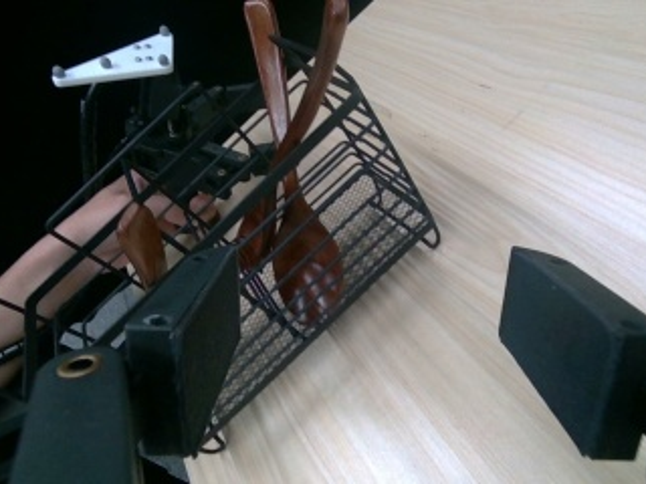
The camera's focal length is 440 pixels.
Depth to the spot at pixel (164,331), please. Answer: about 6.6 centimeters
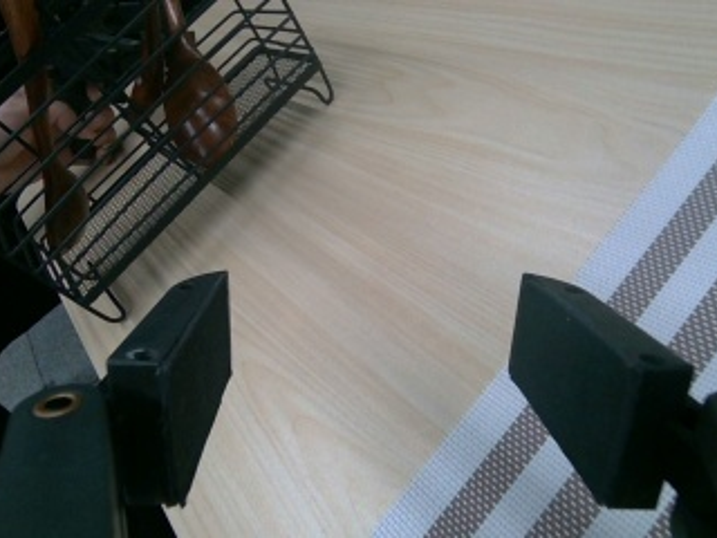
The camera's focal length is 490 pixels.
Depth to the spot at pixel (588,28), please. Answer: about 25.8 centimeters
